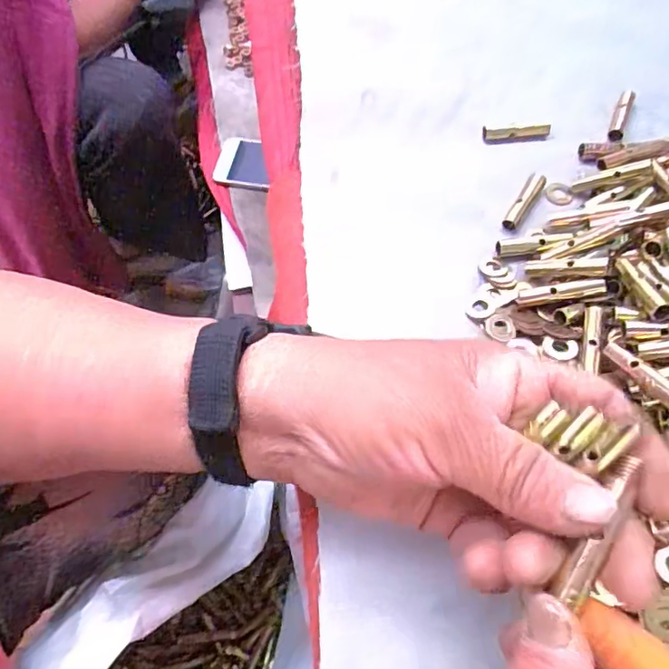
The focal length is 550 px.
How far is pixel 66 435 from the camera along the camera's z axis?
9.20 inches

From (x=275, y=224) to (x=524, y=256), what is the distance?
15.1 cm

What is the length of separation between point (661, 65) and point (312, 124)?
268 millimetres

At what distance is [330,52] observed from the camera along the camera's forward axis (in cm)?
38.2

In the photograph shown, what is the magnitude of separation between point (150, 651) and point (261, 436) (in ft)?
1.403

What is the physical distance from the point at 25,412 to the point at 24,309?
0.054 metres

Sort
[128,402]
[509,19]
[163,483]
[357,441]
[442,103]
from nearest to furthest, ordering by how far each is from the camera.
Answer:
1. [357,441]
2. [128,402]
3. [163,483]
4. [442,103]
5. [509,19]

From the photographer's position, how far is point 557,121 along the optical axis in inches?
14.63

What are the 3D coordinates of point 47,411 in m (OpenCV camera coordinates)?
(-0.123, 0.033, 0.234)

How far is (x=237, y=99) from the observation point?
0.680 metres

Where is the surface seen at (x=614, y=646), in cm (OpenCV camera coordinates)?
(8.0, 9.0, 15.6)

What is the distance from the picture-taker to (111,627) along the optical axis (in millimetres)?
314

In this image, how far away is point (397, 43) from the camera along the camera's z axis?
392 mm

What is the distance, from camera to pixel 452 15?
1.353ft

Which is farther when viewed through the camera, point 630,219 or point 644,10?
point 644,10

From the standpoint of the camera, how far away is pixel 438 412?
0.572 feet

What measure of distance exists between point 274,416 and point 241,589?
39.8 centimetres

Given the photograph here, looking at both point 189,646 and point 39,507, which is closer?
point 39,507

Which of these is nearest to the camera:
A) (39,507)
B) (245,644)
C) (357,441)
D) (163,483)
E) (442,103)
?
(357,441)

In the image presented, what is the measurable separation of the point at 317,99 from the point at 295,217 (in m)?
0.088

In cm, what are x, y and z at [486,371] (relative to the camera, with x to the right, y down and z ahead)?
(5.4, 1.3, 19.2)

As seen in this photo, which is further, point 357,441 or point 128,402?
point 128,402

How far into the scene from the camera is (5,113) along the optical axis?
722mm
